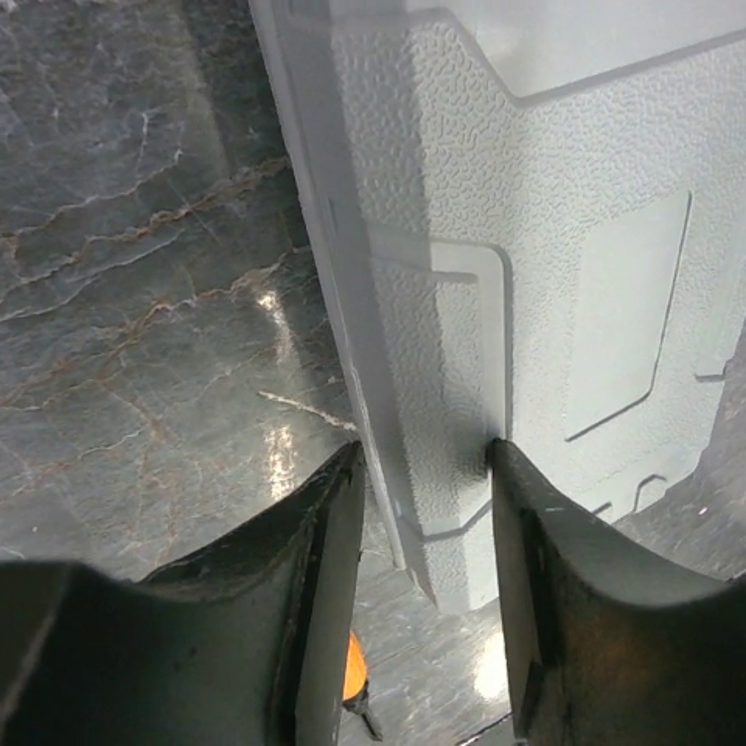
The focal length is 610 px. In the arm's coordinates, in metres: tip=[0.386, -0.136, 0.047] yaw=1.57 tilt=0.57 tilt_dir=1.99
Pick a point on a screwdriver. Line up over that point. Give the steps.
Screwdriver: at (359, 690)
Going straight down, the gripper lands at: (425, 455)
Gap right in the picture ≈ -0.018 m
Gap up in the picture ≈ -0.150 m
Picture right, in the arm's axes = (cos(yaw), sin(yaw)) = (cos(1.57), sin(1.57)) = (0.001, 1.000)
Picture up, in the arm's axes = (-sin(yaw), cos(yaw)) = (-1.000, 0.001)
Move = gap right · picture right + gap up · picture up = -0.018 · (0.001, 1.000) + (-0.150) · (-1.000, 0.001) = (0.150, -0.018) m
Goal = tip + move = (0.386, -0.136) + (0.150, -0.018) = (0.536, -0.154) m
Distance to move = √(0.150² + (-0.018)²) = 0.151 m
Lined up before moving (within 0.02 m)? 0.151 ≥ 0.02, so no
